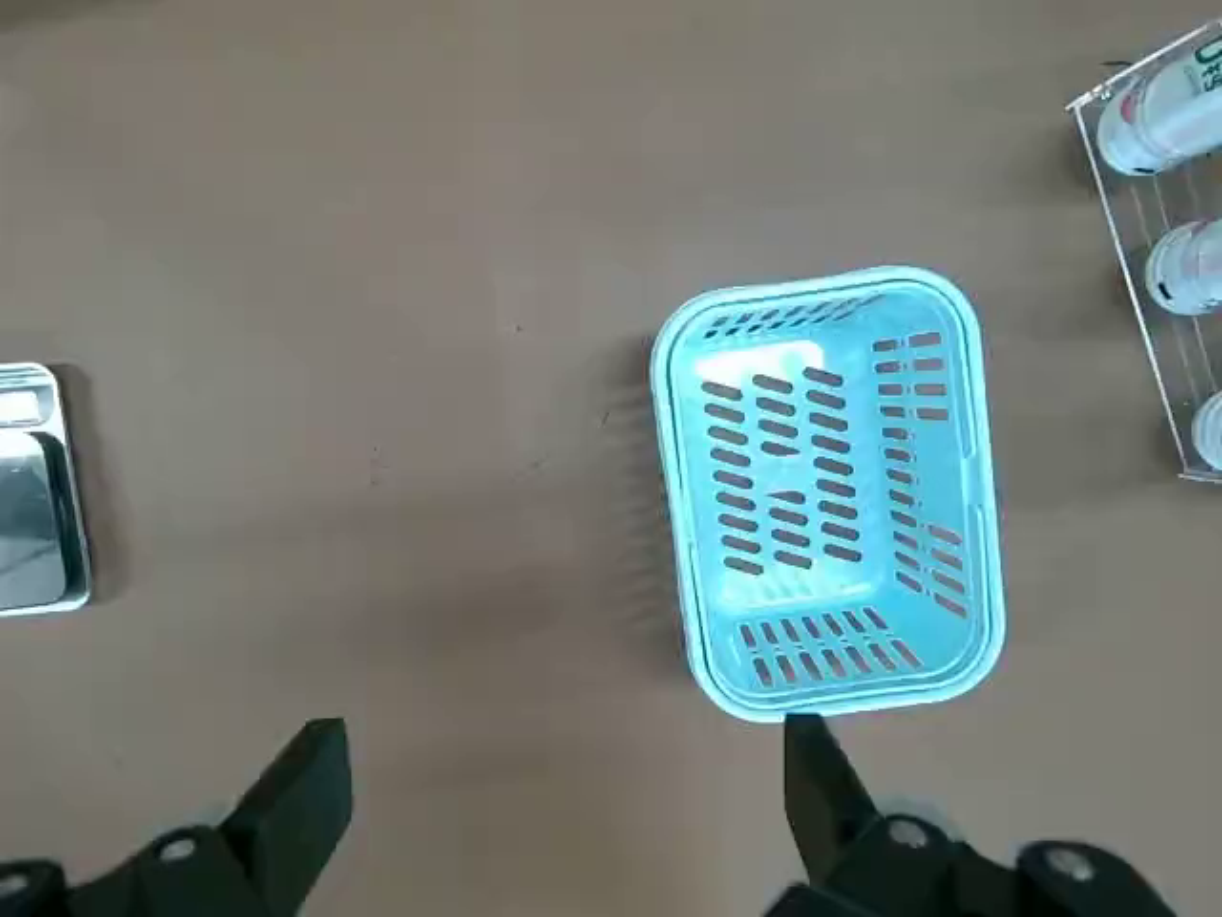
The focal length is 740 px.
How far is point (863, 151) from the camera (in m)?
0.575
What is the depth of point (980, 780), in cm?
62.0
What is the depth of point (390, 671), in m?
0.618
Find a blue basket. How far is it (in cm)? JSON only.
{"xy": [821, 402], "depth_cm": 58.7}
